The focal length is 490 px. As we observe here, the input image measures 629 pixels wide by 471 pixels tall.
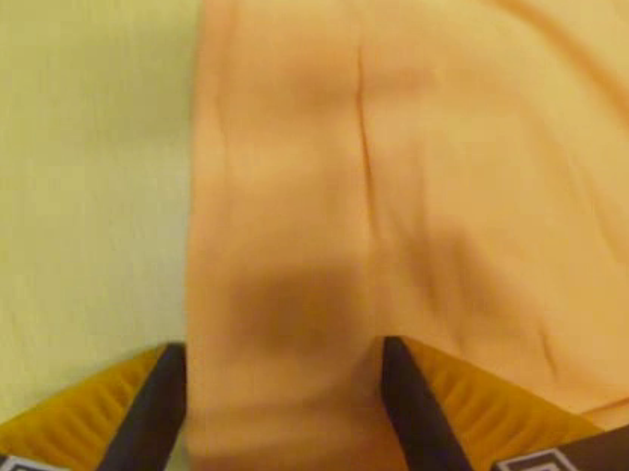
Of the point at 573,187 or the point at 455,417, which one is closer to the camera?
the point at 455,417

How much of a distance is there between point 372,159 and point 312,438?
4.12 inches

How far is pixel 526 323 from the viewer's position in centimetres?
14.9

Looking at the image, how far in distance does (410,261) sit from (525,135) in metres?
0.065

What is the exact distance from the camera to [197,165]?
0.149 m

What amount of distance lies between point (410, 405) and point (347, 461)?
4.3 cm

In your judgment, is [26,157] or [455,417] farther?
[26,157]

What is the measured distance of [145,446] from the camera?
10.4 cm

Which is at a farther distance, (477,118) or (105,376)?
(477,118)

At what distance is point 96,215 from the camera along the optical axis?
148mm

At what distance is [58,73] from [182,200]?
0.245ft

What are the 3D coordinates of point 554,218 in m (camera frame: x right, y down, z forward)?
(0.082, -0.003, 0.153)

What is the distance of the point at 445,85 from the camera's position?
6.11 inches

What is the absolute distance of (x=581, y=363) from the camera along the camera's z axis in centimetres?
14.9

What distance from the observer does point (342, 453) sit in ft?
0.477

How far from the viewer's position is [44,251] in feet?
0.477

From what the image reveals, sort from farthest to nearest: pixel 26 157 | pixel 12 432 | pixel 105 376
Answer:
1. pixel 26 157
2. pixel 105 376
3. pixel 12 432

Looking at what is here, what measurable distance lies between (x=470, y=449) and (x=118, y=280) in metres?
0.116

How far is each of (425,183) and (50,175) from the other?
12.6cm

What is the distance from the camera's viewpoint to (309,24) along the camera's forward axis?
0.508 feet

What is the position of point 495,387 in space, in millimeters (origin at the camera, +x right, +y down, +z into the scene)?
(49, 49, 120)

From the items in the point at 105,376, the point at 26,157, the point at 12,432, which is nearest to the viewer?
the point at 12,432

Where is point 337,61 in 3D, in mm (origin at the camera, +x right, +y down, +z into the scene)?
(9, -67, 155)
